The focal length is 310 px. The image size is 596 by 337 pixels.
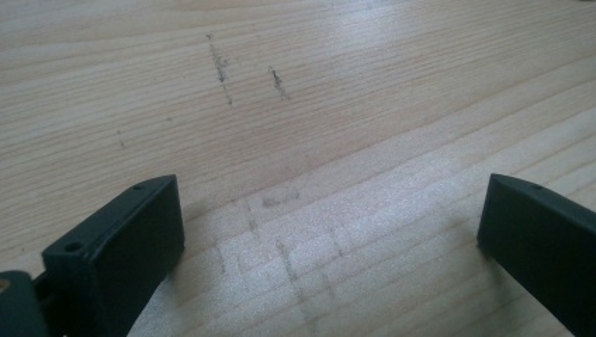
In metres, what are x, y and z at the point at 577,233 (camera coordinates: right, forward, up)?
(0.055, 0.059, -0.013)

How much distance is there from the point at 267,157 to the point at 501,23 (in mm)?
127

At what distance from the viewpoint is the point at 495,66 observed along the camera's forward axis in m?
0.13

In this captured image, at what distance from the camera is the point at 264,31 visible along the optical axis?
0.455 ft

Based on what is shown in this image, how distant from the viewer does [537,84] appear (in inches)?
4.90

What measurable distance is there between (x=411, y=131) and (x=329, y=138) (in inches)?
1.22

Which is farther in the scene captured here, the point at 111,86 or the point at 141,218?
the point at 111,86

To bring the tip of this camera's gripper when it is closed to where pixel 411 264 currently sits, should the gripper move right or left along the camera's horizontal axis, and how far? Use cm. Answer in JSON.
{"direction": "right", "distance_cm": 2.5}

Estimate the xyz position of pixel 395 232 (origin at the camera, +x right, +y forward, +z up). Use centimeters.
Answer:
(3.1, 9.8, -2.1)

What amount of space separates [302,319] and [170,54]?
0.12 meters

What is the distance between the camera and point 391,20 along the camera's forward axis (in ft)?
0.47

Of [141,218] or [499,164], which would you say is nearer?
[141,218]

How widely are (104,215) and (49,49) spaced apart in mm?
118

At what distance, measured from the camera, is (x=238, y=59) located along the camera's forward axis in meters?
0.13

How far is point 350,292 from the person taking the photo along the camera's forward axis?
3.54 inches

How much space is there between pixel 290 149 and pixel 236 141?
0.02m

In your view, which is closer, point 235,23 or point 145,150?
point 145,150

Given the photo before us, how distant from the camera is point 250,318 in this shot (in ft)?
0.29

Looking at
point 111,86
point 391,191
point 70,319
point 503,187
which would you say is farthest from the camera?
point 111,86

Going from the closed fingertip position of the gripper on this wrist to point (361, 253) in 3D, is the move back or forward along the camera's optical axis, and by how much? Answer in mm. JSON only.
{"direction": "back", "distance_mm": 18}

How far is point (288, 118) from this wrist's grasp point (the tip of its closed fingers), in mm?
30

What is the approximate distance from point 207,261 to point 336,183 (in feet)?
0.16

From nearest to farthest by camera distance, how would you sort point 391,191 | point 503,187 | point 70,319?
point 70,319 → point 503,187 → point 391,191

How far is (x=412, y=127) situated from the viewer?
4.56 inches

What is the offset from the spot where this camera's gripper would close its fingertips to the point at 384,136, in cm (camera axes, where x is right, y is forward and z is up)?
(2.2, 0.1, 1.9)

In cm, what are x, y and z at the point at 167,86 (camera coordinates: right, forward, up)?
(-5.4, 12.5, 3.4)

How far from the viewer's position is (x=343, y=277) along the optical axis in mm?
92
